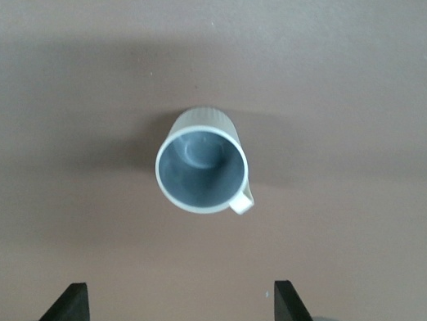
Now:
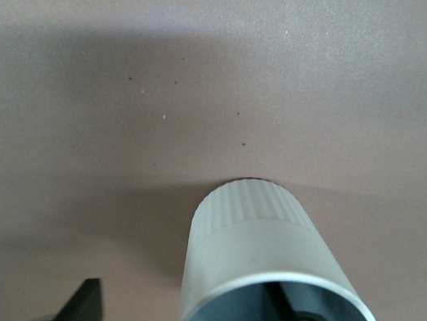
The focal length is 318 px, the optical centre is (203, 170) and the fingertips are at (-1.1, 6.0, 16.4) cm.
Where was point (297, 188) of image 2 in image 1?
[229, 111]
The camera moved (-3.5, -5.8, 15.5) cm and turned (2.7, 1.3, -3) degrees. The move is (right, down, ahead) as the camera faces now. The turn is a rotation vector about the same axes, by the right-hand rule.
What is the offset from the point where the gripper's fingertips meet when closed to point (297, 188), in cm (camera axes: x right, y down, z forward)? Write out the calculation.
In image 1: (229, 111)
Lens distortion: small
Corrected for the turn = (229, 111) rotated by (-2.7, -1.3, 3) degrees = (224, 128)
Disparity in x = 224 − 297 = -73 px
Pixels from centre = 224 − 203 = 21 px
Depth = (focal length × move right − pixels from centre × move ahead) / disparity = (318 × (-3.5) − 21 × 15.5) / (-73) = (-1113 − 325.5) / (-73) = -1438.5 / (-73) = 19.7 cm
Right of the camera = (x − centre x) × depth / focal length = (297 − 203) × 19.7 / 318 = 5.8 cm
Down from the camera = (y − centre y) × depth / focal length = (188 − 170) × 19.7 / 318 = 1.1 cm
Offset = (right, down, depth) − fingertips = (5.8, 1.1, 19.7) − (-1.1, 6.0, 16.4) = (6.9, -4.9, 3.3) cm
Is that point where the fingertips would close? no
